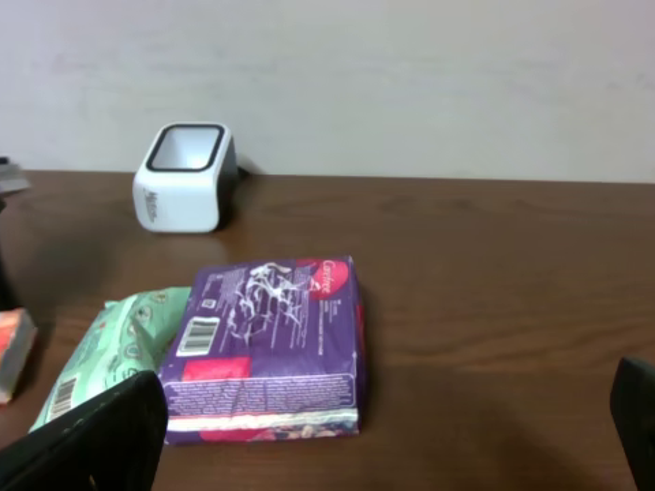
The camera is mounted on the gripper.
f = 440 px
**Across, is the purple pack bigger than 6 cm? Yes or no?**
Yes.

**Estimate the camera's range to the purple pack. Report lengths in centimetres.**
24.5

